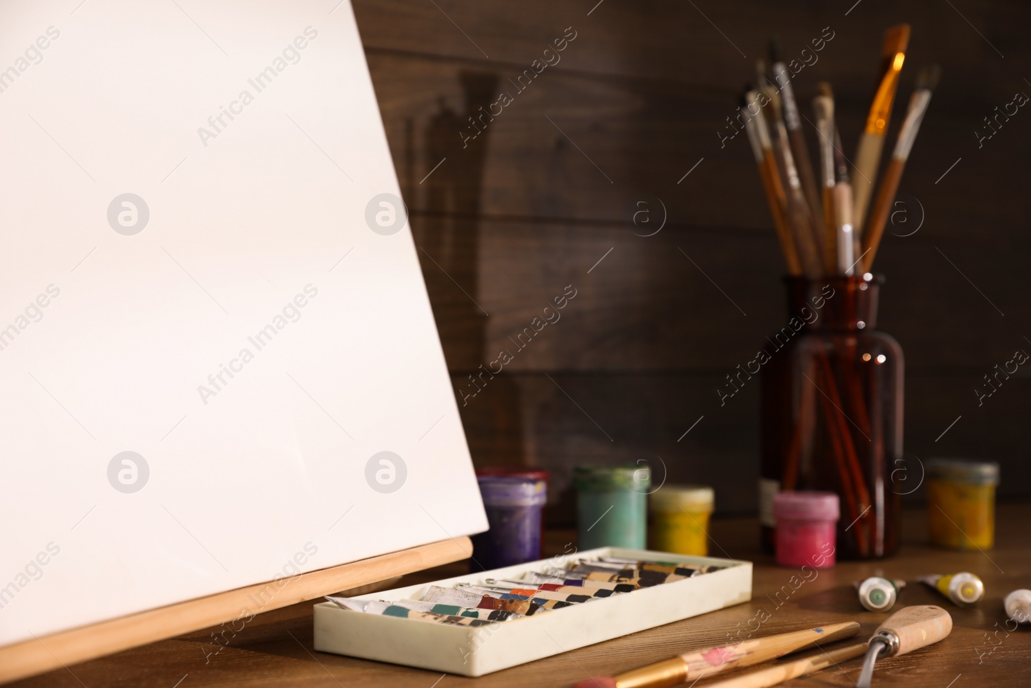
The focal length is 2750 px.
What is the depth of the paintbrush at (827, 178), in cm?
150.1
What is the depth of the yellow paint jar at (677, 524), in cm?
147.9
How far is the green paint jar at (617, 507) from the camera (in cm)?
146.9
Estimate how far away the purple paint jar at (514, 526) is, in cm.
142.7
